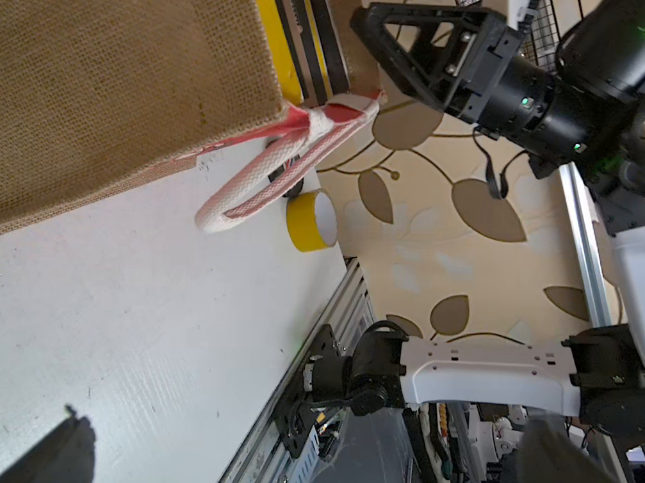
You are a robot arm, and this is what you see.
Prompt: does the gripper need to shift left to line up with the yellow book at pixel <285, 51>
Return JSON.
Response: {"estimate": true}

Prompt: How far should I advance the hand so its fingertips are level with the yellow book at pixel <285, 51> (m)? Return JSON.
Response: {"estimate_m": 0.301}

